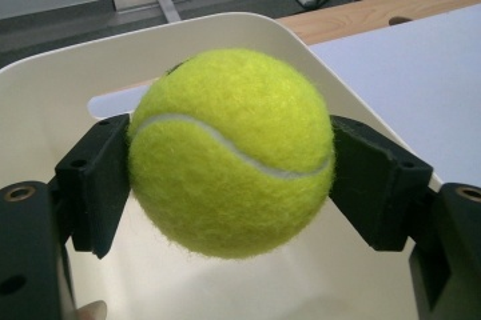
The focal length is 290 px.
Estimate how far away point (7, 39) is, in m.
1.466
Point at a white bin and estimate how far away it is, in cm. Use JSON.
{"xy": [324, 279], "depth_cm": 22.3}
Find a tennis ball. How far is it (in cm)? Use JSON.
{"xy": [230, 162], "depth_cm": 7.8}
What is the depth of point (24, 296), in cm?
4.8
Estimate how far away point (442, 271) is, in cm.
7.0
